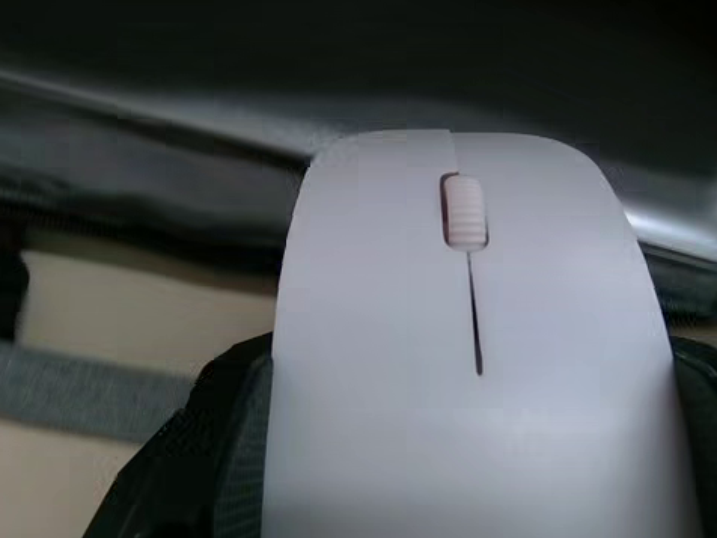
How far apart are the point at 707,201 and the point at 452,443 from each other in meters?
0.153

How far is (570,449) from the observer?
0.073 m

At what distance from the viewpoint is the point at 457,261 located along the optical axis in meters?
0.087

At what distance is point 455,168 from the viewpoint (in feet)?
0.324

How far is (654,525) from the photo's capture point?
0.069m

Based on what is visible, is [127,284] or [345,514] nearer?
[345,514]

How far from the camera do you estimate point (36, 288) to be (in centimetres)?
15.6

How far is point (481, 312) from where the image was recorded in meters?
0.082

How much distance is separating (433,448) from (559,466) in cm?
1.6

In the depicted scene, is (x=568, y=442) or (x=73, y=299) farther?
(x=73, y=299)

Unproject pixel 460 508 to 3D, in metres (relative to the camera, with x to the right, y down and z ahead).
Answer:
(0.012, 0.029, 0.071)

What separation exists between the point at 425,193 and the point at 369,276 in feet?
0.059

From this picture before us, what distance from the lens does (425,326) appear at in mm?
82

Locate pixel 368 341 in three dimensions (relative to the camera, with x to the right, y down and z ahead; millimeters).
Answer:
(1, 10, 82)

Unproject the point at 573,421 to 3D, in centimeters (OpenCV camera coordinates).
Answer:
(2.8, 2.0, 7.5)

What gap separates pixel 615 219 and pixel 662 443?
1.38 inches

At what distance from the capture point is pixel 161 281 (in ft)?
0.519

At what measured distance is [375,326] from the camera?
0.272ft

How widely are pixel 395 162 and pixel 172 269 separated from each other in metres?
0.083

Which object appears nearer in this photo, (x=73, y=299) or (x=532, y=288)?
(x=532, y=288)

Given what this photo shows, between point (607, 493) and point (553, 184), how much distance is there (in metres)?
0.048
